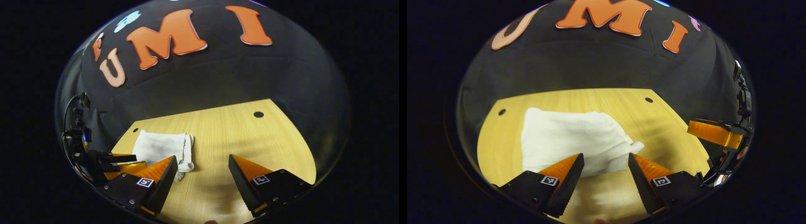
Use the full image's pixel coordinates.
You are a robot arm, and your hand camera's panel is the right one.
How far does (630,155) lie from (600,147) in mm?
147

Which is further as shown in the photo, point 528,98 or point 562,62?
point 528,98

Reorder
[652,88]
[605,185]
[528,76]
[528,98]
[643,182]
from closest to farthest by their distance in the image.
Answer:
1. [643,182]
2. [605,185]
3. [528,76]
4. [528,98]
5. [652,88]

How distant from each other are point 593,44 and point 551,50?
177 millimetres

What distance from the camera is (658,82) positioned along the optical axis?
553 mm

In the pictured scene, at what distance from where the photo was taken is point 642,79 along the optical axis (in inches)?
20.64

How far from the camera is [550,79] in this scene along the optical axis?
41.8 centimetres

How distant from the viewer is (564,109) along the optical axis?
0.422m

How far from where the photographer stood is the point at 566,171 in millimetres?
94

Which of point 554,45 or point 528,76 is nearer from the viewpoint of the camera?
point 554,45

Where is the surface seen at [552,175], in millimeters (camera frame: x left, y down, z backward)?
(61, 79, -80)

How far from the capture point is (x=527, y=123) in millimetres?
305

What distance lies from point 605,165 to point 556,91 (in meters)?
0.491

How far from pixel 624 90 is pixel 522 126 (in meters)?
0.588

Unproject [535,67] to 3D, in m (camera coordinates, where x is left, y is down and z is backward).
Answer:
(0.332, -0.244, -0.326)

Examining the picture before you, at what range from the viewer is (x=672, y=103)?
1.985 ft

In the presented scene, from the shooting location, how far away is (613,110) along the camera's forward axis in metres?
0.445
